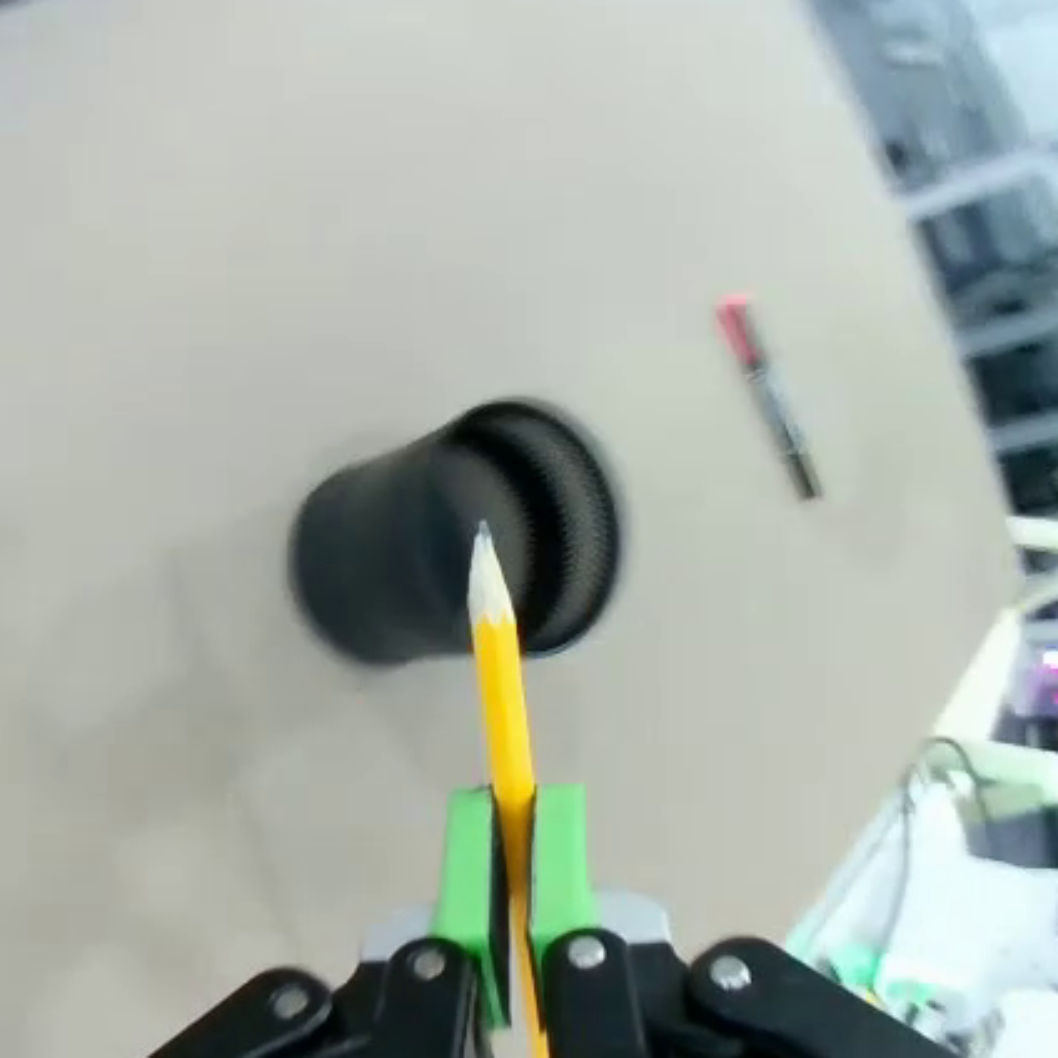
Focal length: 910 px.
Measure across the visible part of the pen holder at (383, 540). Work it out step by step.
True span ≈ 12.1 cm
Opposite edges: (293, 542), (617, 520)
Span in the image = √((617 - 293)² + (542 - 520)²) = 325 px
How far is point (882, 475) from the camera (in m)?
0.591
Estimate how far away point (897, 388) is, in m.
0.615
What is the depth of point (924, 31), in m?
2.600
